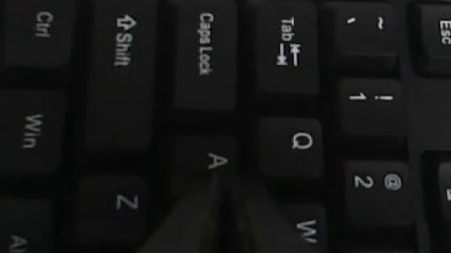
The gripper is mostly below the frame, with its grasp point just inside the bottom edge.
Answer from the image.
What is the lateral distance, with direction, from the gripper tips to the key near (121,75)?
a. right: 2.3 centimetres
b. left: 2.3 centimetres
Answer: b.
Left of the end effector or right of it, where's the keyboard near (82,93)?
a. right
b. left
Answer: b.
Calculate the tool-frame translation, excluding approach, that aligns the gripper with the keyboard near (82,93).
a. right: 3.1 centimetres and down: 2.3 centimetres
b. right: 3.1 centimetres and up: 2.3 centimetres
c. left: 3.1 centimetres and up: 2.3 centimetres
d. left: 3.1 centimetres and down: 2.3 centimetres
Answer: c.
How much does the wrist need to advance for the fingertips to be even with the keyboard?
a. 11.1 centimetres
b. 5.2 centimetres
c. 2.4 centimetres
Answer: c.
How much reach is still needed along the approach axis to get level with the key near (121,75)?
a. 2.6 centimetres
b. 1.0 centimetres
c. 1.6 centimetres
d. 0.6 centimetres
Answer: a.
